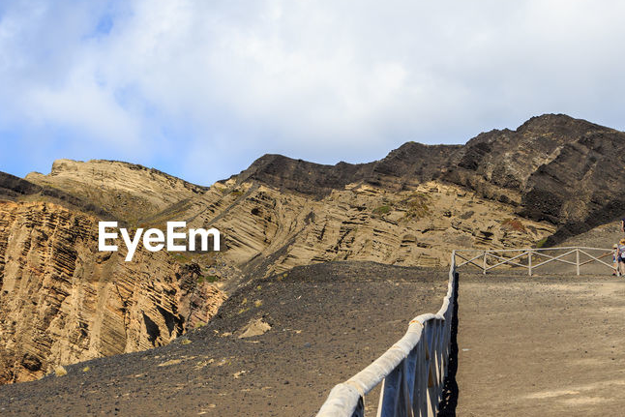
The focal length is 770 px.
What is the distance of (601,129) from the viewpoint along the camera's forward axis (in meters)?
57.9

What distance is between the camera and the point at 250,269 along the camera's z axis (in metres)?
47.6

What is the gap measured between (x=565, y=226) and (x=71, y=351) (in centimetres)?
2881

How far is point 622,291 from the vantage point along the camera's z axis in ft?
76.1

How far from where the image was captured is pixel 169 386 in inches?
611

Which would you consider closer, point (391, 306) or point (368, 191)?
point (391, 306)

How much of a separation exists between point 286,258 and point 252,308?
21829 mm

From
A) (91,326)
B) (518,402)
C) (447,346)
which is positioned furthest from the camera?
(91,326)

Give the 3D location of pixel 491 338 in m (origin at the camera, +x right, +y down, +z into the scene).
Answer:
(3.76, 2.76, 16.46)

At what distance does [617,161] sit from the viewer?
53.6 m

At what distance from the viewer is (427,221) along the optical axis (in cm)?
4733

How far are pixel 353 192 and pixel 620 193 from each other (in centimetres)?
1697

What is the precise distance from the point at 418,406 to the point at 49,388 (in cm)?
1327

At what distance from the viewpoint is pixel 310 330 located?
757 inches

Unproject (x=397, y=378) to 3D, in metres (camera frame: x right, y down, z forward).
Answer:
(0.57, 1.16, 5.20)

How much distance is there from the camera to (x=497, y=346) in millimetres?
15207

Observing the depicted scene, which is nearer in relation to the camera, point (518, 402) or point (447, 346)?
point (518, 402)

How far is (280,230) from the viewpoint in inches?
2076

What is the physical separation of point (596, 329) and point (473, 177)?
3514cm

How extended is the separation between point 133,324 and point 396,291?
19.8 m

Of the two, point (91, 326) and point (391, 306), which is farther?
point (91, 326)

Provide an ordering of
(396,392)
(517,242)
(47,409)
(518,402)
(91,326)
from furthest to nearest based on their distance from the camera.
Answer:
(517,242) > (91,326) > (47,409) > (518,402) > (396,392)

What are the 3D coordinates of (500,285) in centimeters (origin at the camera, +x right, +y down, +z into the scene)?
(645, 270, 2690)
